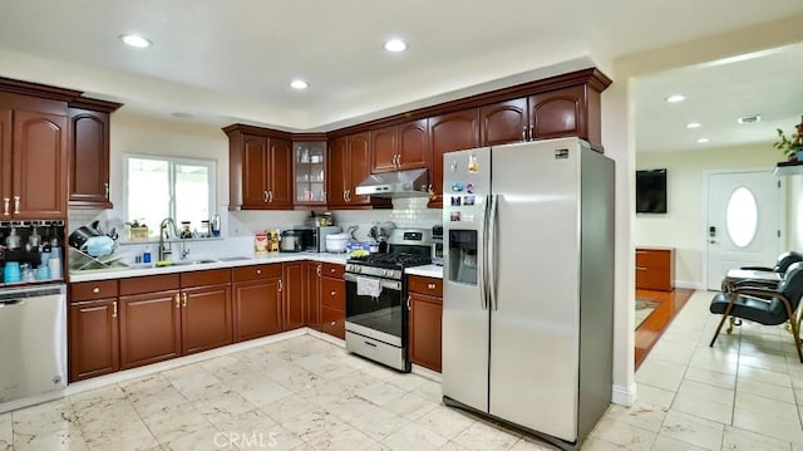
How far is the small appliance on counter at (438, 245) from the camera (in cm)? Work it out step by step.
Edges: (437, 224), (437, 264)
Actual size: about 38.3 cm
Size in the image = 264 - 224 = 40 px
Focal length: about 420 px
Distance from the camera = focal length * actual size / size in the image = 420 * 38.3 / 40 = 402.1 cm
